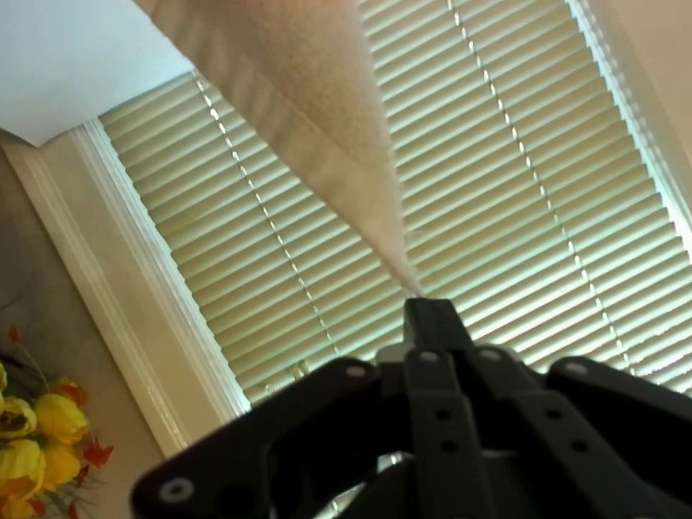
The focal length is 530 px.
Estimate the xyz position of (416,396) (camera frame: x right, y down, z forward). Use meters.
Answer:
(0.014, 0.027, 0.104)

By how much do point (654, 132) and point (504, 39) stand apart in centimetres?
21.0

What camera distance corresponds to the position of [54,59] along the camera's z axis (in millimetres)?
483

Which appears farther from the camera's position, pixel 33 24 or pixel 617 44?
pixel 617 44

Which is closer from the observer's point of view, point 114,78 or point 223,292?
point 114,78

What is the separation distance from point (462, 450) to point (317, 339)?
0.57 metres

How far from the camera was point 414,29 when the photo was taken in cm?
64.5

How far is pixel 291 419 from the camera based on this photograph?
0.335ft

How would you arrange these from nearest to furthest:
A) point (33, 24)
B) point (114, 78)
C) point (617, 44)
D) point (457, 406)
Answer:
point (457, 406)
point (33, 24)
point (114, 78)
point (617, 44)

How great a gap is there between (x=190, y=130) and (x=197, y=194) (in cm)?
7.7

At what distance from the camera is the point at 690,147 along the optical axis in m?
0.63

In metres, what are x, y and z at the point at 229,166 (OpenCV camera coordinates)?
(-0.141, -0.113, 0.638)

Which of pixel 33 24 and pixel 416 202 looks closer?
pixel 33 24

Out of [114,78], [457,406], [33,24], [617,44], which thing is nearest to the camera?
[457,406]

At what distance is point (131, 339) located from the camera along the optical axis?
0.61 meters

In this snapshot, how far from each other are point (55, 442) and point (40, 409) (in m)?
0.04

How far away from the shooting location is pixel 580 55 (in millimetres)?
653

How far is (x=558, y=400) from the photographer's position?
0.336 feet

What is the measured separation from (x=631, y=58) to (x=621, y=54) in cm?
1.2

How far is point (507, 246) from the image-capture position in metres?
0.66

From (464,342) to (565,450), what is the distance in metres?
0.05

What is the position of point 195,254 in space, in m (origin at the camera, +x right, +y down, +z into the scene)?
(-0.183, -0.006, 0.640)

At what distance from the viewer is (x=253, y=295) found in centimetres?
64.4
